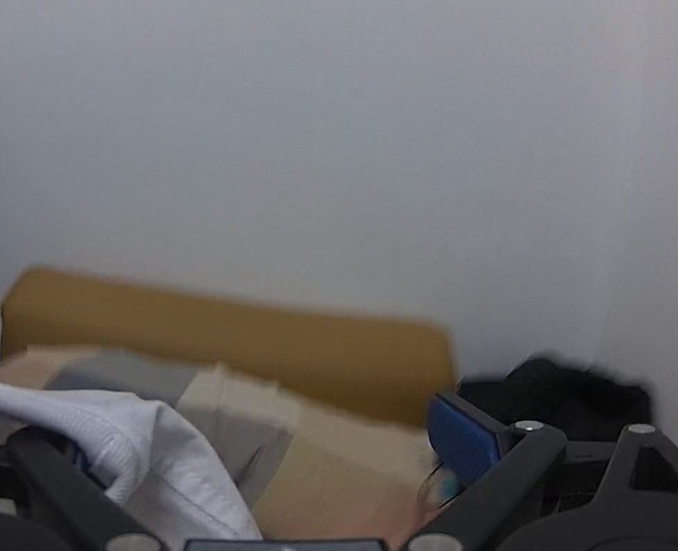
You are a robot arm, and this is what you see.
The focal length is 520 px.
depth check: the spot at (x=654, y=123) vs the spot at (x=100, y=368), which is farther -> The spot at (x=654, y=123).
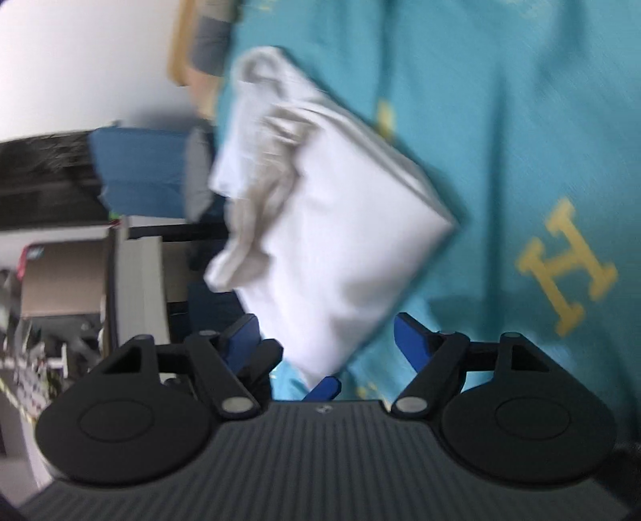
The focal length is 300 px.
depth check: the spot at (x=556, y=289) vs the spot at (x=390, y=240), which is farther -> The spot at (x=390, y=240).
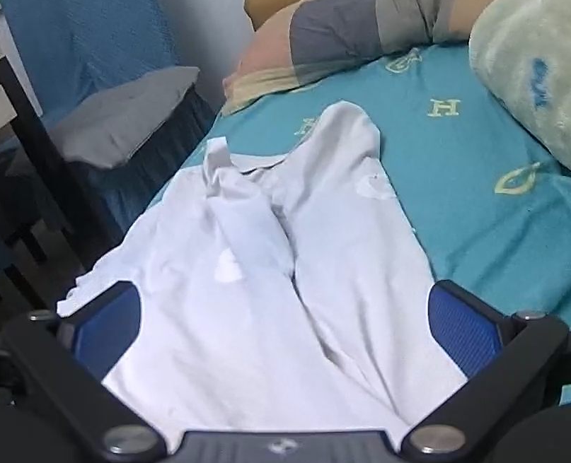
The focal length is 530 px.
depth check: the spot at (x=122, y=39) vs the spot at (x=199, y=245), which is farther -> The spot at (x=122, y=39).
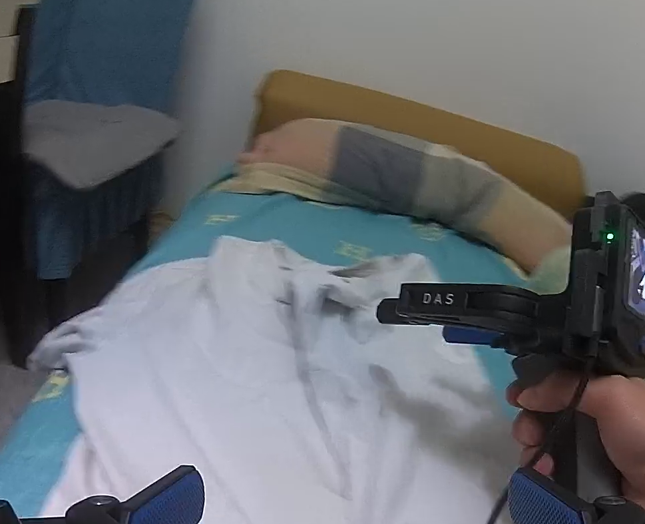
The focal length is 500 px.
depth check: the spot at (x=403, y=130) vs the spot at (x=229, y=246), which is farther -> The spot at (x=403, y=130).
